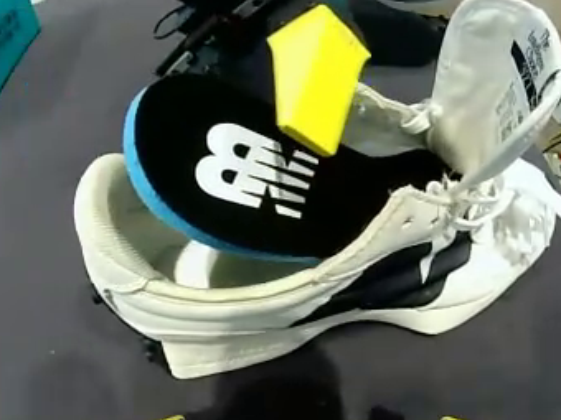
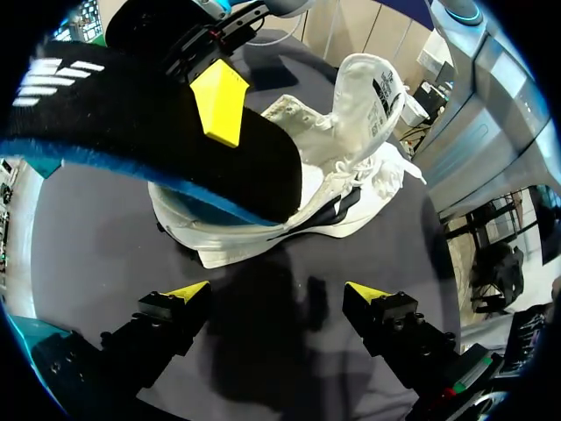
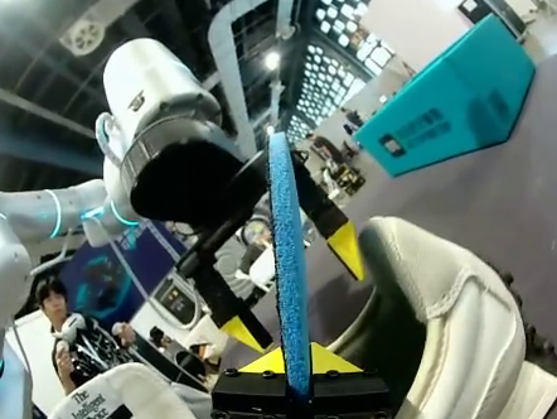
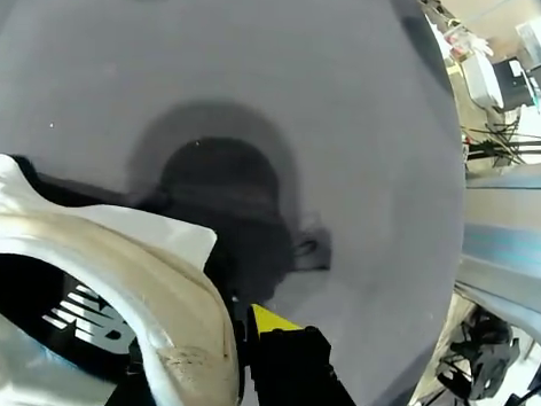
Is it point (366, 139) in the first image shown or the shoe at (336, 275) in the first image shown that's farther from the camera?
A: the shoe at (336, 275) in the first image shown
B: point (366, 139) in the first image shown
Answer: B
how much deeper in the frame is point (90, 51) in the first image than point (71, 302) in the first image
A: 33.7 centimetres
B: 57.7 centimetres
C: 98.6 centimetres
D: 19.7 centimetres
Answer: D
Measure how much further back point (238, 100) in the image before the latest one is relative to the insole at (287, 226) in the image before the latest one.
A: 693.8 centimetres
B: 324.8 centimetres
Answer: A
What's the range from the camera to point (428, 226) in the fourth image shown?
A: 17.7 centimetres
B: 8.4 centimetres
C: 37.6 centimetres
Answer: A
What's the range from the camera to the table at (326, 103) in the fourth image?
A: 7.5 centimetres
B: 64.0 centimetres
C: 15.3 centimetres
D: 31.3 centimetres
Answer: C
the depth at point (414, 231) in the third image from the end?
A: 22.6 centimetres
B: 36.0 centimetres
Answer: A
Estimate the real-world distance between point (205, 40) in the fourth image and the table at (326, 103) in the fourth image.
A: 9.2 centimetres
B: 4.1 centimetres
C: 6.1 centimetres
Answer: A
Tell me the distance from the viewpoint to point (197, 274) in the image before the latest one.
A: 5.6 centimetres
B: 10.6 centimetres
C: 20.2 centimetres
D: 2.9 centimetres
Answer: C
